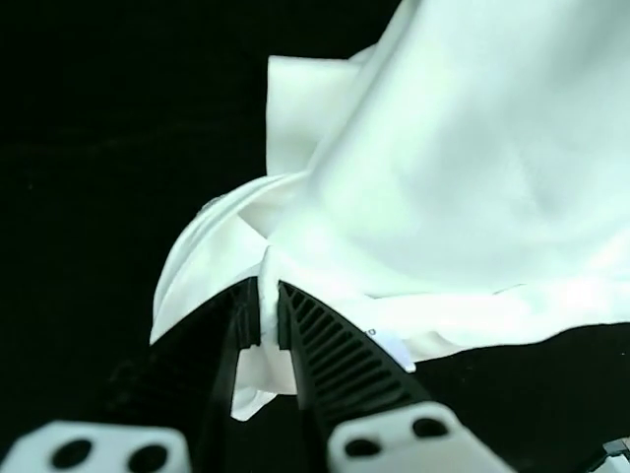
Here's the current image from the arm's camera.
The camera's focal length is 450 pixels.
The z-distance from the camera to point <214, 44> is 13.3 centimeters.
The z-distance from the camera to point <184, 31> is 13.1 centimeters.
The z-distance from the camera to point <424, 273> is 16.0 centimeters.
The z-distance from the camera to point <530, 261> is 16.1 centimeters.
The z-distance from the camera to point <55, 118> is 14.1 centimeters.
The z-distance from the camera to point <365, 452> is 7.6 centimeters.
